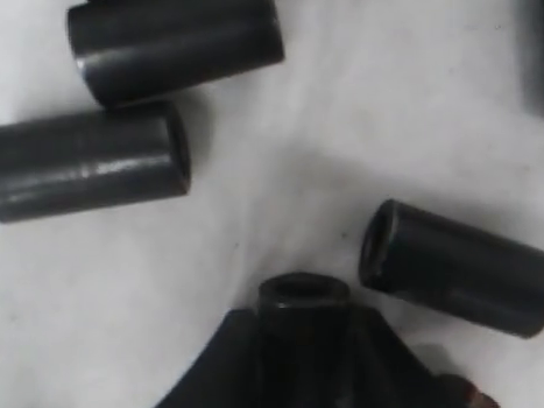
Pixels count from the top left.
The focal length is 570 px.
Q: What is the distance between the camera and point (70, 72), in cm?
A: 11.1
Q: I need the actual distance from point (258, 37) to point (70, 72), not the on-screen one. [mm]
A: 39
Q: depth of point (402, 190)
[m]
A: 0.117
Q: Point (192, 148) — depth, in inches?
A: 4.5
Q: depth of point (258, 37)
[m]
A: 0.095
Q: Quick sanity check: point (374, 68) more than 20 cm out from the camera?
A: No
